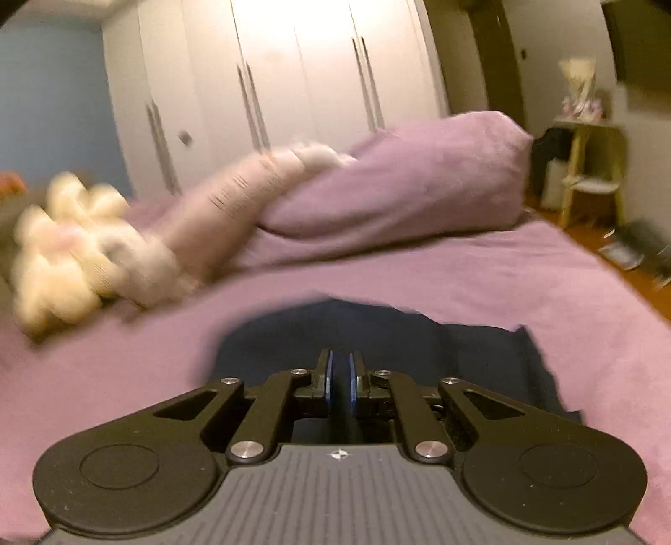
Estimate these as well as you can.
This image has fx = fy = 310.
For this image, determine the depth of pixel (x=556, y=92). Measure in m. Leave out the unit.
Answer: 1.641
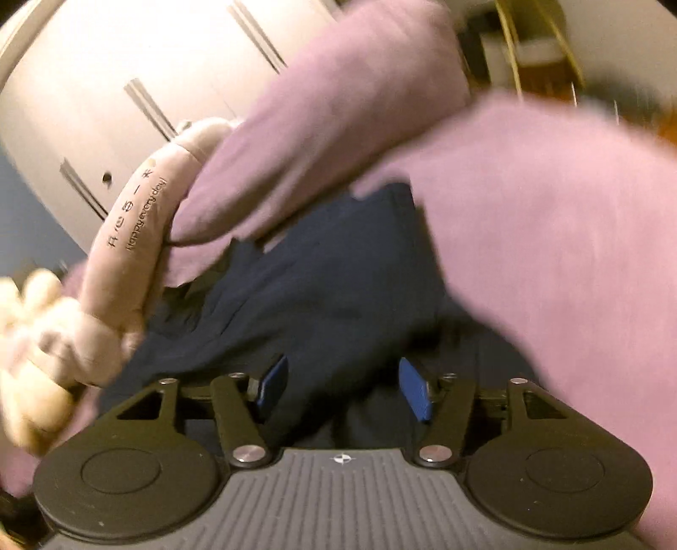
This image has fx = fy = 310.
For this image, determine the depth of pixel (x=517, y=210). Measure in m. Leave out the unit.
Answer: 0.225
